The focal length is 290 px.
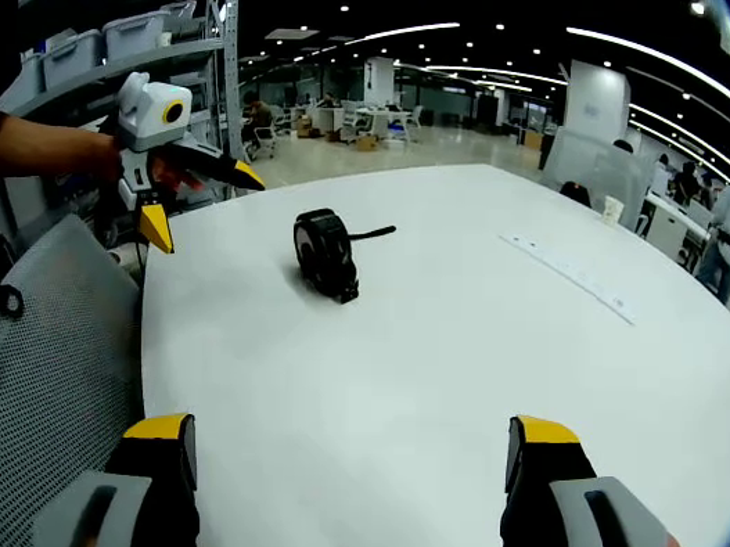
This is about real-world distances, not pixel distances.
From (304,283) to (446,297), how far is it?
0.576 feet

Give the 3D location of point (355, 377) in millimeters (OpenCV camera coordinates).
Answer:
(-8, 91, 246)

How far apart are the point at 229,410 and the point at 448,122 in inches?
245.68

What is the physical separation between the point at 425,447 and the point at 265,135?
5185 millimetres

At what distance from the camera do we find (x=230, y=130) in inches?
36.26

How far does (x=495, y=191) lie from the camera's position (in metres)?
0.71

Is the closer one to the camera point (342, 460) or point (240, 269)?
point (342, 460)

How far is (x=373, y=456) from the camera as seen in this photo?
186 mm

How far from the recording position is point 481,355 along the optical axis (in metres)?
0.27

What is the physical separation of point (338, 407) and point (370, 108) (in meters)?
5.32

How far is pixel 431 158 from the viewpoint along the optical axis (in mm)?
3815

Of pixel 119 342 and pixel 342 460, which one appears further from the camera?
pixel 119 342

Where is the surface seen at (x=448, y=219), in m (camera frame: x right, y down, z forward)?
(0.158, -0.102, 0.535)

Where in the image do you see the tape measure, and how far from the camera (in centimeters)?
(324, 251), 31.4 centimeters

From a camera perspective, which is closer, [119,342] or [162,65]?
[119,342]

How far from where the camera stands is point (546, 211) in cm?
63.5

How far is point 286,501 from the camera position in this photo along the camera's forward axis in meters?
0.15

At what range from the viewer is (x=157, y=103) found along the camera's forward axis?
0.19 meters
